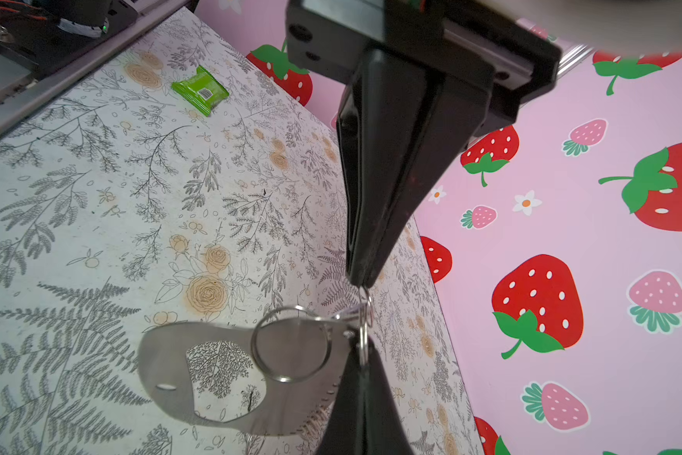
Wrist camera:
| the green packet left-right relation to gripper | left |
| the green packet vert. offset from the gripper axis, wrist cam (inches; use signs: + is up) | +2.8 |
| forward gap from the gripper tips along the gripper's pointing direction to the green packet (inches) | 14.5 |
